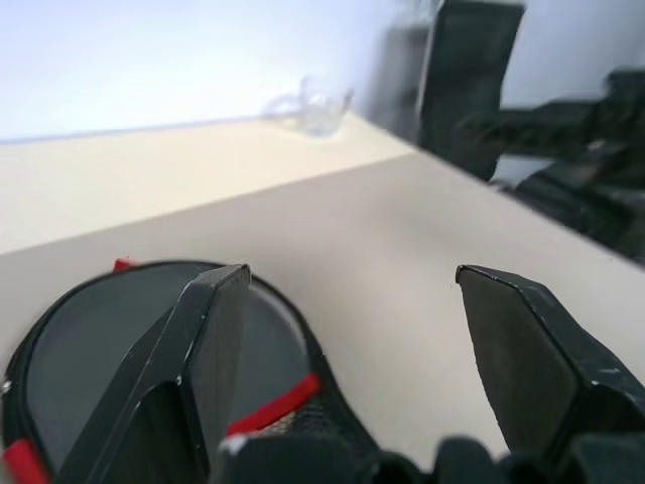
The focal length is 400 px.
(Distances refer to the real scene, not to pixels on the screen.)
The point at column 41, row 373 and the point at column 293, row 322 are 0.163 meters apart.
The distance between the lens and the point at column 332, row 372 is 0.282 meters.
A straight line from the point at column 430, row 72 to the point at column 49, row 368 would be 0.882 meters long.
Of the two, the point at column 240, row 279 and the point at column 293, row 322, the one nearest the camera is the point at column 240, row 279.
